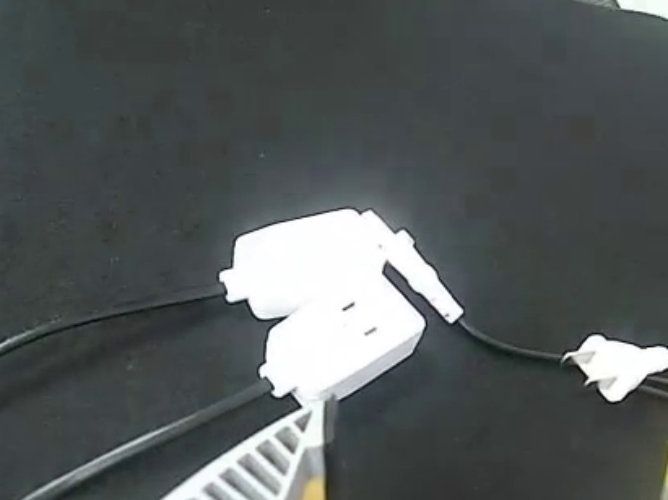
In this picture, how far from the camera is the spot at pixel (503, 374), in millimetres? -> 278 millimetres
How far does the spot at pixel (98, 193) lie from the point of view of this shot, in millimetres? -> 287 millimetres
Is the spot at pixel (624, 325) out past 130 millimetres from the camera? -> yep
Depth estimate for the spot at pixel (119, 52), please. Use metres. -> 0.341 metres
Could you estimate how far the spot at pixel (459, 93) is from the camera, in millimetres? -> 386 millimetres
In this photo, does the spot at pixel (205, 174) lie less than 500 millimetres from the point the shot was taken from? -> yep
